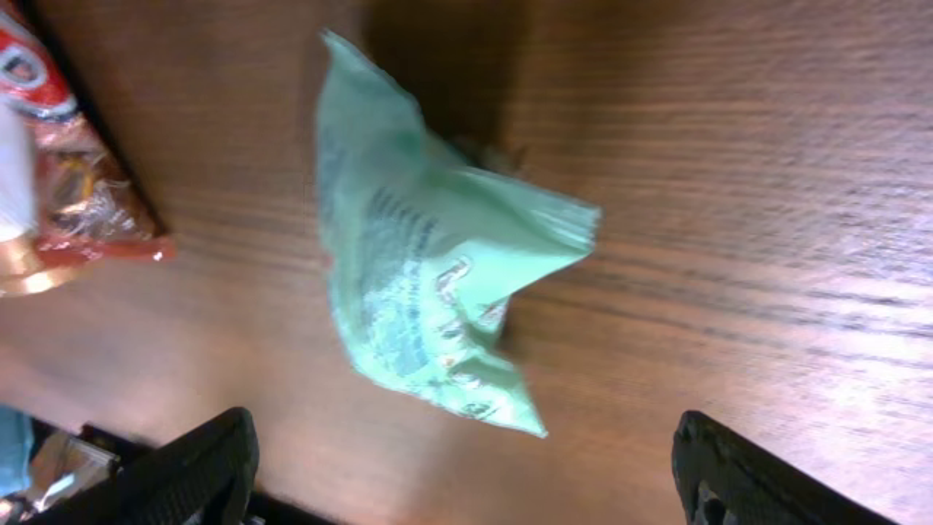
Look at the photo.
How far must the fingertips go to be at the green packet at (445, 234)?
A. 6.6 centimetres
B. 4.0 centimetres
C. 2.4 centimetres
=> B
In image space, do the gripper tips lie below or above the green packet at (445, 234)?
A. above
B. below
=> B
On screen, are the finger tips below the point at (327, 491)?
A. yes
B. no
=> B
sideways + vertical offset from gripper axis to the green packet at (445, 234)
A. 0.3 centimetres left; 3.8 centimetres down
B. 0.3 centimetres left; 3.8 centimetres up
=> B
